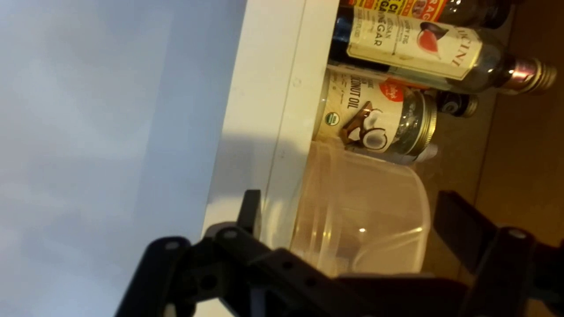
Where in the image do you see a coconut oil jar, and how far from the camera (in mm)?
(369,115), 318 mm

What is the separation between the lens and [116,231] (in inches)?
17.82

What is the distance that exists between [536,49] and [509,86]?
18.1cm

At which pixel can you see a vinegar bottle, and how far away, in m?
(414, 48), 0.265 m

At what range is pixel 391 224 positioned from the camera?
7.25 inches

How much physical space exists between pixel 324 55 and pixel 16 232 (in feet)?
1.642

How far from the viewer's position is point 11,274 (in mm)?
446

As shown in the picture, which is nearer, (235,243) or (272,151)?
(235,243)

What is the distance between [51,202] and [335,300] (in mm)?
502

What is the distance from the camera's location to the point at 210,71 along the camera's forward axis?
1.522 ft

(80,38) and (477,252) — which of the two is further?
(80,38)

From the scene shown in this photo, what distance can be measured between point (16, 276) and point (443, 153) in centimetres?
61.8

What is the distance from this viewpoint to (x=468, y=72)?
27.1cm

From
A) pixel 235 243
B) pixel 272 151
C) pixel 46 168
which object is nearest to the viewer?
pixel 235 243

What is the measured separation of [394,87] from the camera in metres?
0.329

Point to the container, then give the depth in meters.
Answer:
(374, 206), 0.186 meters

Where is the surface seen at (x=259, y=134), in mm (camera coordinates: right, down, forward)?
(-14, -14, 177)

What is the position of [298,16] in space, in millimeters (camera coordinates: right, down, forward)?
(7, -77, 175)

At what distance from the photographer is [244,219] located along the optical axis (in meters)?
0.126

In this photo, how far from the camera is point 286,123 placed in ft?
0.581
